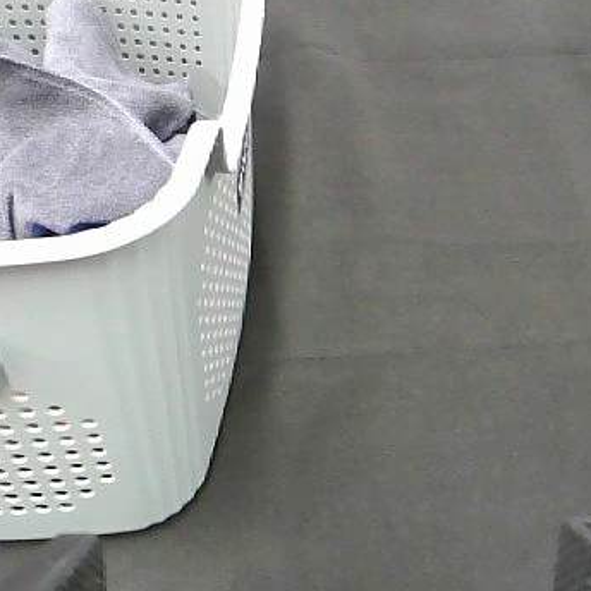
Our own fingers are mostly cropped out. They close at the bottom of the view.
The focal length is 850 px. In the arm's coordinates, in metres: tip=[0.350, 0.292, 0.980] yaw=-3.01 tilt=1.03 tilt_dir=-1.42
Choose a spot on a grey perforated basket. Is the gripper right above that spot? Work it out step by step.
Grey perforated basket: at (121, 359)
Spot straight below the gripper: below the image
Error right in the image ~ -0.072 m
Error up in the image ~ 0.138 m
Image right, in the arm's axes = (cos(yaw), sin(yaw)) = (cos(-3.01), sin(-3.01)) = (-0.991, -0.131)
Image up, in the arm's axes = (-sin(yaw), cos(yaw)) = (0.131, -0.991)
Move = error right * image right + error up * image up = -0.072 * (-0.991, -0.131) + 0.138 * (0.131, -0.991) = (0.089, -0.127) m
Target = tip + move = (0.350, 0.292) + (0.089, -0.127) = (0.439, 0.165) m
Length of the move = sqrt(0.089**2 + (-0.127)**2) = 0.155 m
Lined up (within 0.02 m)? 0.155 >= 0.02, so no
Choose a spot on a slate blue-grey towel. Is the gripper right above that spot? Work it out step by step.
Slate blue-grey towel: at (0, 138)
Spot straight below the gripper: below the image
Error right in the image ~ -0.169 m
Error up in the image ~ 0.319 m
Image right, in the arm's axes = (cos(yaw), sin(yaw)) = (cos(-3.01), sin(-3.01)) = (-0.991, -0.131)
Image up, in the arm's axes = (-sin(yaw), cos(yaw)) = (0.131, -0.991)
Move = error right * image right + error up * image up = -0.169 * (-0.991, -0.131) + 0.319 * (0.131, -0.991) = (0.209, -0.294) m
Target = tip + move = (0.350, 0.292) + (0.209, -0.294) = (0.559, -0.002) m
Length of the move = sqrt(0.209**2 + (-0.294)**2) = 0.361 m
Lined up (within 0.02 m)? 0.361 >= 0.02, so no
